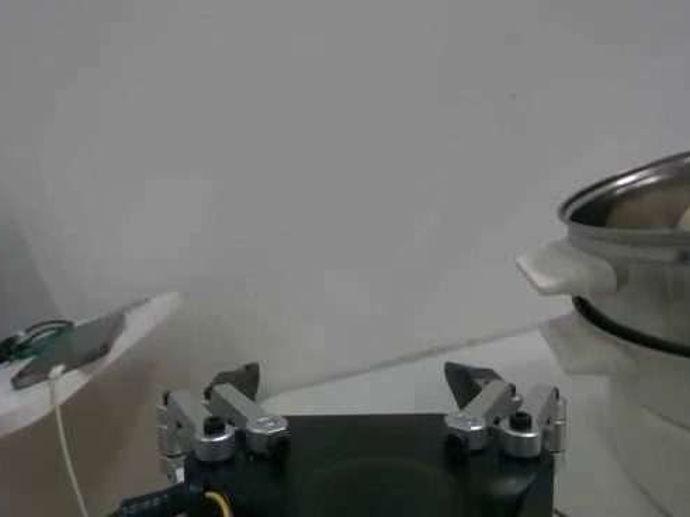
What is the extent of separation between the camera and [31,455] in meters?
0.82

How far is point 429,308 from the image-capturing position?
0.69m

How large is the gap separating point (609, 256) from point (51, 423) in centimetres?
90.8

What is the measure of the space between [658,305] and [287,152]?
49.8 centimetres

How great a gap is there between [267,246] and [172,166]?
184 mm

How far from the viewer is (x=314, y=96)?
0.63m

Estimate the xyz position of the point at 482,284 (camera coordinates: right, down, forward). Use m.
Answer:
(0.198, 0.038, 0.673)

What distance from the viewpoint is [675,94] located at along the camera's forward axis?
0.59 m

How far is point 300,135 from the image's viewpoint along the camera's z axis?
647 millimetres

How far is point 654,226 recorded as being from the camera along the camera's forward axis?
1.368 ft

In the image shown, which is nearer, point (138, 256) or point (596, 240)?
point (596, 240)

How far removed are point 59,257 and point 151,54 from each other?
35.1 centimetres

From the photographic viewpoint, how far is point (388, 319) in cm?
69.8

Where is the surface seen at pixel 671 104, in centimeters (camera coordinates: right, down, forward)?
(41.5, -19.5, 59.8)

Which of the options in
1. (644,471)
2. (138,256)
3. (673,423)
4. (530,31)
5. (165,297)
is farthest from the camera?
(138,256)

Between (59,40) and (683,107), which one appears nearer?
(683,107)

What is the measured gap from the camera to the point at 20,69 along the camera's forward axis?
666mm

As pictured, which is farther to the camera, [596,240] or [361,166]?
[361,166]

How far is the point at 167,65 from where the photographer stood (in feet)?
2.11

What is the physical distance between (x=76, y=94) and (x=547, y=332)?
69.8 cm

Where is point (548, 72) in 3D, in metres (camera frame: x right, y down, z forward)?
(0.262, -0.239, 0.601)

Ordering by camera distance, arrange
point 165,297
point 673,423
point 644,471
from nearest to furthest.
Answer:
point 673,423 → point 644,471 → point 165,297

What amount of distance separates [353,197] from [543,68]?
0.969 feet
